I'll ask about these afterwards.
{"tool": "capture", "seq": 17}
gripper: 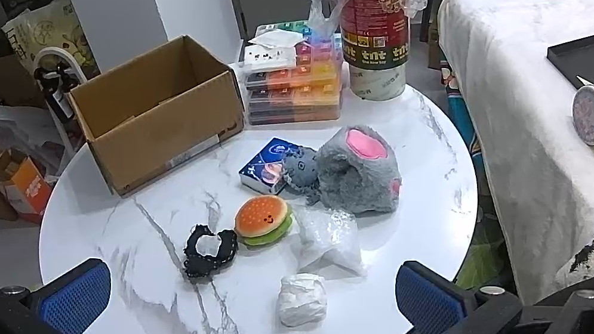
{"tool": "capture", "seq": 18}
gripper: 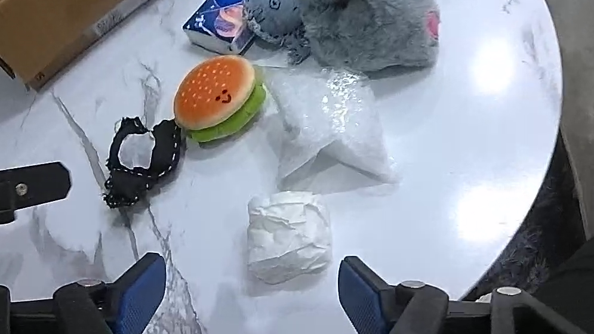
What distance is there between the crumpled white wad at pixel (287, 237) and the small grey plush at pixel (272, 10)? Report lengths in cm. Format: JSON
{"value_cm": 16.8}
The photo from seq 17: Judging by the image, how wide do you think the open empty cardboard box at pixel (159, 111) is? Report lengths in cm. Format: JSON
{"value_cm": 20.3}
